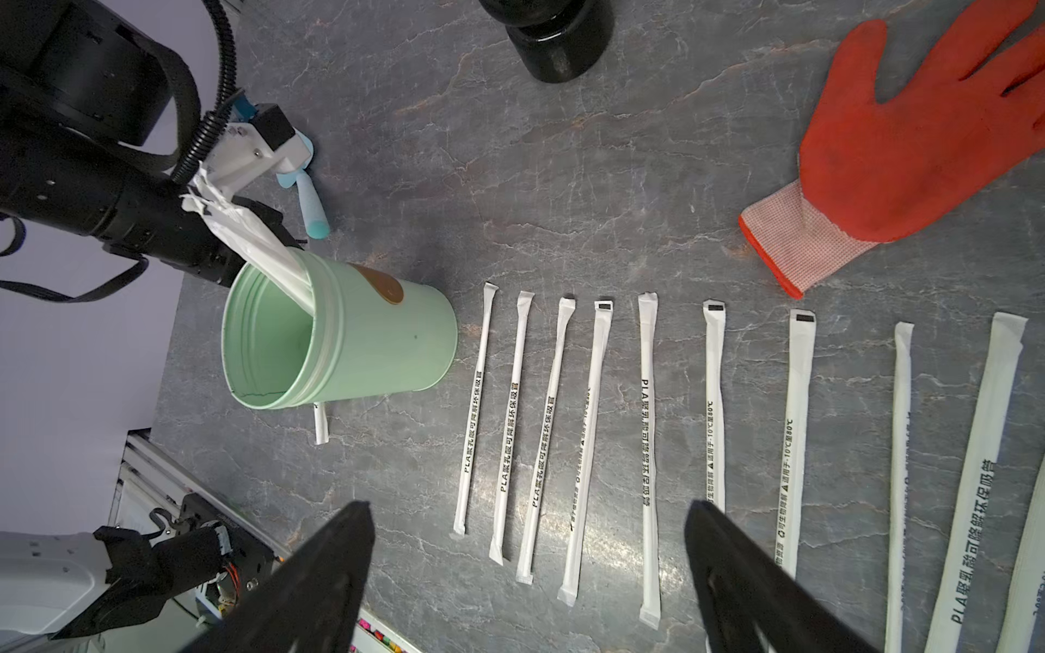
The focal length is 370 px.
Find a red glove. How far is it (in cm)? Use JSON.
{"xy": [904, 146], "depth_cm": 23.2}
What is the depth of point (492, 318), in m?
0.36
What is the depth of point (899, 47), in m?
0.25
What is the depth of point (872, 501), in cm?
23.2
